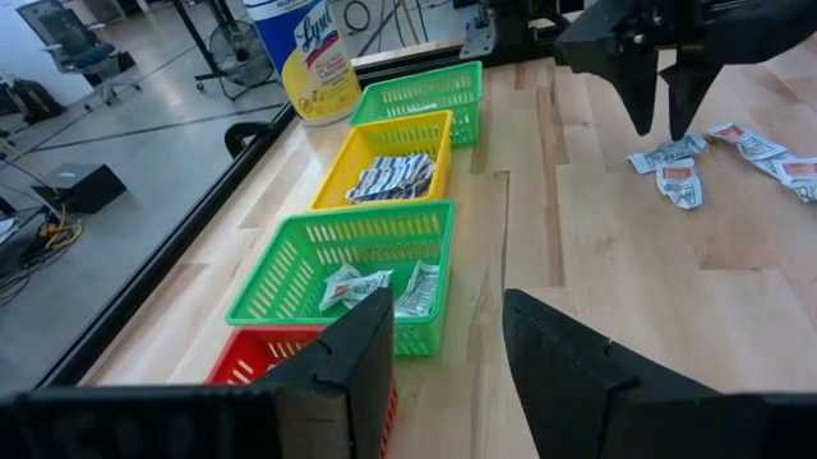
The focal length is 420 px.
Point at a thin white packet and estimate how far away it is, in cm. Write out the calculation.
Location: (670, 152)
Edge pixels: (634, 166), (703, 140)
Size in the image = √((703 - 634)² + (166 - 140)²) = 74 px
Real size ≈ 6.4 cm
Distance = focal length × real size / size in the image = 420 × 6.4 / 74 = 36.3 cm
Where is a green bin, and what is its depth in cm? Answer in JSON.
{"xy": [447, 88], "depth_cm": 53.9}
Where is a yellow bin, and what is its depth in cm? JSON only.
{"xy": [415, 134], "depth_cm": 45.6}
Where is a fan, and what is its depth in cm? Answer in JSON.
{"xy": [236, 46], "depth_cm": 356.6}
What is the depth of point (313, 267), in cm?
37.6
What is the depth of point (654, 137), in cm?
40.5
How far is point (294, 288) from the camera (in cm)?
35.1
